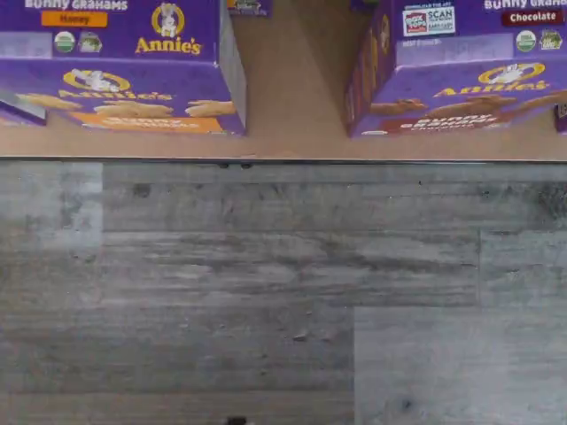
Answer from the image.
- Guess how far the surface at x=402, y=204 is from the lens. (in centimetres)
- roughly 53 cm
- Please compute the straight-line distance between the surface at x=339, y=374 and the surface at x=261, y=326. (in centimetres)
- roughly 9 cm
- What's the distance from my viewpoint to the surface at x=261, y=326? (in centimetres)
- roughly 53 cm
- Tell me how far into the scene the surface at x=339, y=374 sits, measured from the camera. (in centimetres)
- roughly 53 cm
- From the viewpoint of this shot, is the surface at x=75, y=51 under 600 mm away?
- yes
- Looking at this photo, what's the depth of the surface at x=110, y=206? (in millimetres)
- roughly 529 mm
